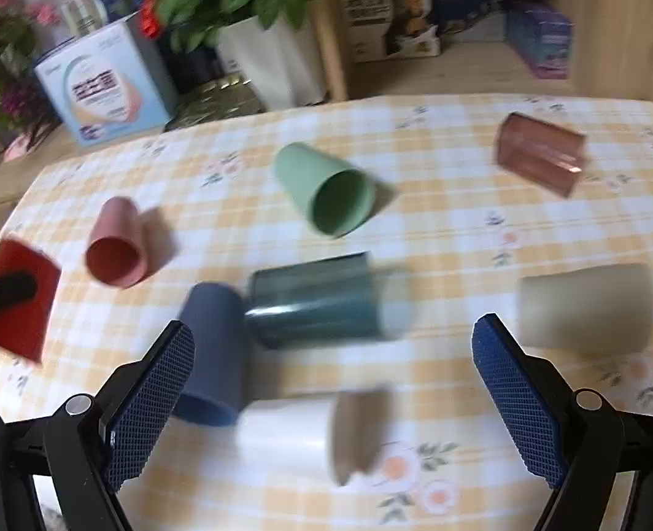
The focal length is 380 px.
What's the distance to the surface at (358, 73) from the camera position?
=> 63.8 centimeters.
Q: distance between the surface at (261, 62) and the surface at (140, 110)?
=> 31.9 centimeters.
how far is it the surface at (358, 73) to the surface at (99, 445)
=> 70.2 centimeters.
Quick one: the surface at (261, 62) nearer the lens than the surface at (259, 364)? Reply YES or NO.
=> NO.
